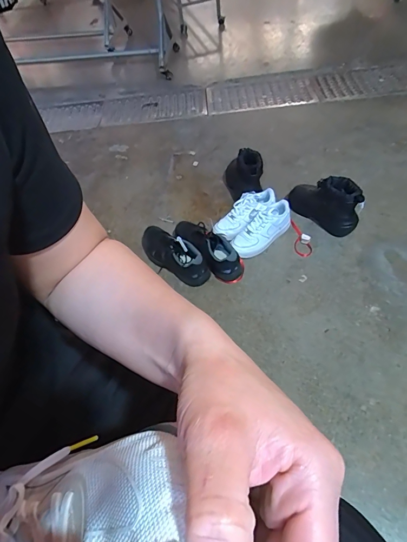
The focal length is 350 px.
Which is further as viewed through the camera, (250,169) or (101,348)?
(250,169)

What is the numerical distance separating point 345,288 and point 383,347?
0.211 m

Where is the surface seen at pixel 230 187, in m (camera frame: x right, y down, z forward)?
(0.112, -0.341, 1.418)

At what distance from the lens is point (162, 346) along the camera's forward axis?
22.5 cm

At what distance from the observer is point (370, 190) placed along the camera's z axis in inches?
52.14

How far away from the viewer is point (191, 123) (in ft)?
6.013

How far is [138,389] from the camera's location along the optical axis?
402 mm

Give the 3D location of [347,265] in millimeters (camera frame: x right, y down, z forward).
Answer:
(479, -17, 1145)

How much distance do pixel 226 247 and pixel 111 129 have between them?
111.5 centimetres

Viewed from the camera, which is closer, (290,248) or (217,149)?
(290,248)

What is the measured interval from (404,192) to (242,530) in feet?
4.903

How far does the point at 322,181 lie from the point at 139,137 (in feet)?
3.297

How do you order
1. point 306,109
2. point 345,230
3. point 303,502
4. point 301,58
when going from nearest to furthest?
1. point 303,502
2. point 345,230
3. point 306,109
4. point 301,58

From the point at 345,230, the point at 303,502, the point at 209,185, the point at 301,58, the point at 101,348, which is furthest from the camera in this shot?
the point at 301,58

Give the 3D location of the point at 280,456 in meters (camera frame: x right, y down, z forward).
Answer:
(0.033, 0.079, 0.147)

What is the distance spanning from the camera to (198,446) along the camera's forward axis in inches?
5.40

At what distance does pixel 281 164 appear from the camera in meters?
1.533

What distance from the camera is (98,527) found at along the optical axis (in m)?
0.162

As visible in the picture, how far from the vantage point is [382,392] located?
2.911ft

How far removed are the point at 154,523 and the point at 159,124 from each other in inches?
76.62

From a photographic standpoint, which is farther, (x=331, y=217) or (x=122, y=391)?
(x=331, y=217)

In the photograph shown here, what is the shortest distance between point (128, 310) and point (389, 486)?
0.828m

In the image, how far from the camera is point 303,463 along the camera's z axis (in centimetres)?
14.5
